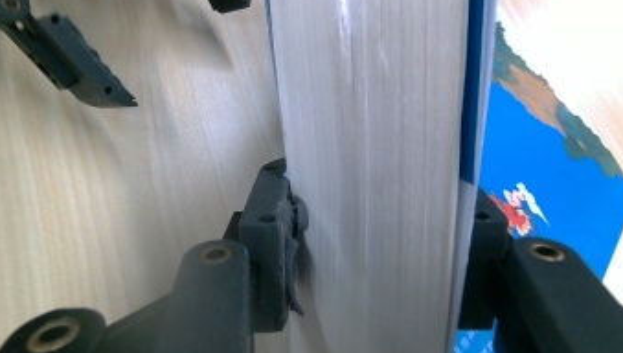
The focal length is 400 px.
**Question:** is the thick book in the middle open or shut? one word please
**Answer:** shut

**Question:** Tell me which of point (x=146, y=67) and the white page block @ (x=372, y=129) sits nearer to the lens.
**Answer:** white page block @ (x=372, y=129)

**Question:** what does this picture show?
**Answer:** black gripper fingers are holding a thick book with its page edges facing the camera, above a light wood surface with a blue illustrated item on the right.

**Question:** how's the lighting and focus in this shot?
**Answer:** bright, slightly soft focus

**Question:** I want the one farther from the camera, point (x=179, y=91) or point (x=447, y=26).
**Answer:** point (x=179, y=91)

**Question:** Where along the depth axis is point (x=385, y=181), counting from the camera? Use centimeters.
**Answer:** 7.2

